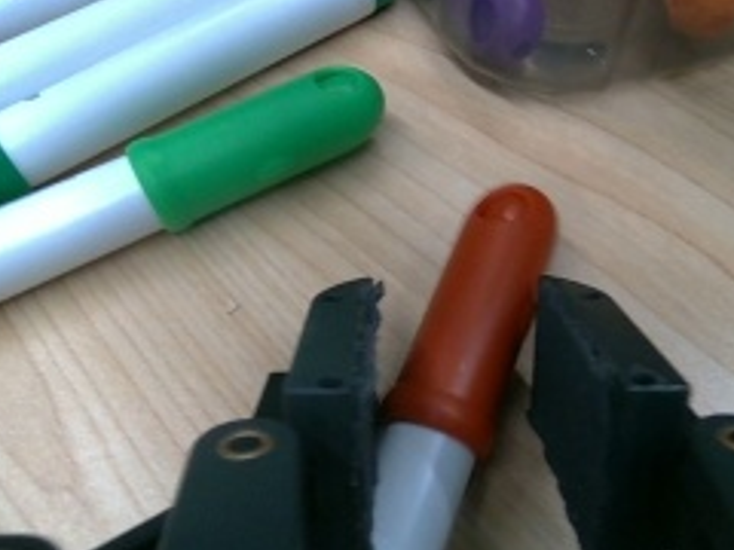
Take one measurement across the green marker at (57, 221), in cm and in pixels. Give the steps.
True size ≈ 1.5 cm
Opposite edges: (43, 187), (76, 266)
Apparent size = √((76 − 43)² + (266 − 187)²) = 86 px
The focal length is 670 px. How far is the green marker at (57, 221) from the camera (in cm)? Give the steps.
Distance = focal length × true size ÷ apparent size = 670 × 1.5 ÷ 86 = 11.7 cm
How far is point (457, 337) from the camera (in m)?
0.089
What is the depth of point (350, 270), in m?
0.122
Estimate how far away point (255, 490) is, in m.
0.060
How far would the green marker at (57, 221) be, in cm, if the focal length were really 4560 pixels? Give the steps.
Distance = focal length × true size ÷ apparent size = 4560 × 1.5 ÷ 86 = 79.5 cm
